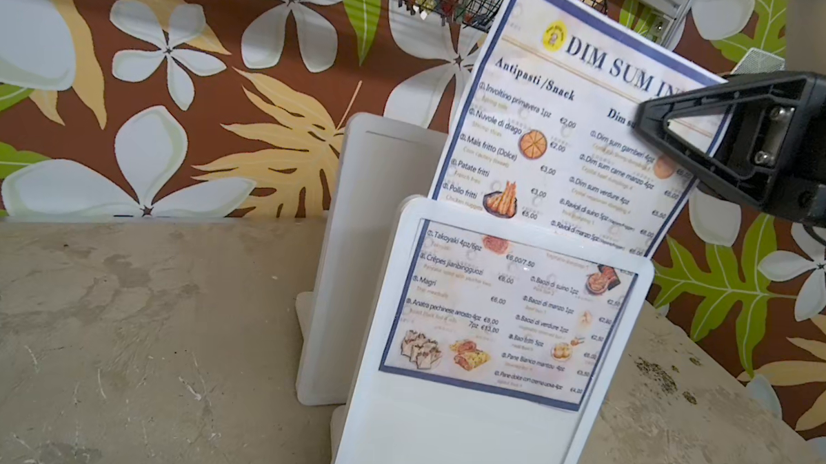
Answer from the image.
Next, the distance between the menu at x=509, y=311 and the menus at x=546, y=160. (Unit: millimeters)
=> 84 millimeters
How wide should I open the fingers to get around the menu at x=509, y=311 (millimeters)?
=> 89 millimeters
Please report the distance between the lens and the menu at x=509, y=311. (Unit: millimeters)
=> 272 millimeters
